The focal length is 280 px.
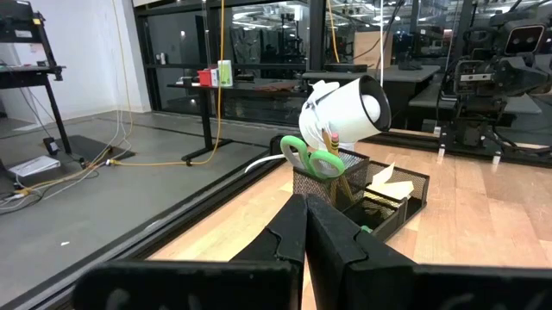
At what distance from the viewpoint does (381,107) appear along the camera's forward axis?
0.527m

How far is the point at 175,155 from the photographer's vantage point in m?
3.010

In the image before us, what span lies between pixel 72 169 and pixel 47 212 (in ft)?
2.673

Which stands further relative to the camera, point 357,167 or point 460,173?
point 460,173

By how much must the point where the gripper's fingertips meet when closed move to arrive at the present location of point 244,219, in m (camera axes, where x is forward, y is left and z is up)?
(0.318, 0.062, -0.075)

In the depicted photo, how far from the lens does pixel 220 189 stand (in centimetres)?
49.5

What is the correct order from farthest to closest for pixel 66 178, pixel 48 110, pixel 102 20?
pixel 102 20, pixel 48 110, pixel 66 178

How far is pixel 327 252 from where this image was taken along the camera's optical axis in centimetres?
7.1

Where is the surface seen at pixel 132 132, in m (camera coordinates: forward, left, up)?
(3.860, 2.032, 0.356)

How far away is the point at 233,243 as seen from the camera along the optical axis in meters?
0.375

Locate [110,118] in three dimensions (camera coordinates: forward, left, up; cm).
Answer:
(451.2, 273.2, 64.1)

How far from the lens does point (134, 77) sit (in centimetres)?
466.0

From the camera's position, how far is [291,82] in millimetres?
2444

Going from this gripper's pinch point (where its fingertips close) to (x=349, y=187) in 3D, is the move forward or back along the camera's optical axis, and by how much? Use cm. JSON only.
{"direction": "forward", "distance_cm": 28.1}

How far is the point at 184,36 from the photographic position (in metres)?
4.262

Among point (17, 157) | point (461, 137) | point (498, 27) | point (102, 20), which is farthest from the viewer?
point (102, 20)

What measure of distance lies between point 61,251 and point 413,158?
1.924 m

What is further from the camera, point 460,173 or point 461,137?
point 461,137

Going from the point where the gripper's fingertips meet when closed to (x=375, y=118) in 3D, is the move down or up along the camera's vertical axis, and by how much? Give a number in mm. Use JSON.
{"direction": "up", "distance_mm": 92}

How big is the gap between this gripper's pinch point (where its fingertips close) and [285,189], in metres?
0.406

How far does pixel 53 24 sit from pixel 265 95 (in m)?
3.557

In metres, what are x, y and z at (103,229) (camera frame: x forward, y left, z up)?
(1.790, 1.130, -0.465)

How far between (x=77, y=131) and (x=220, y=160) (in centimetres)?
251.2

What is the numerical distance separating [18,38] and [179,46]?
234.0 centimetres

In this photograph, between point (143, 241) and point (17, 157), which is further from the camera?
point (17, 157)

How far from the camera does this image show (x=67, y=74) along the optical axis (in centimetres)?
396.1

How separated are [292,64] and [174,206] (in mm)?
2314
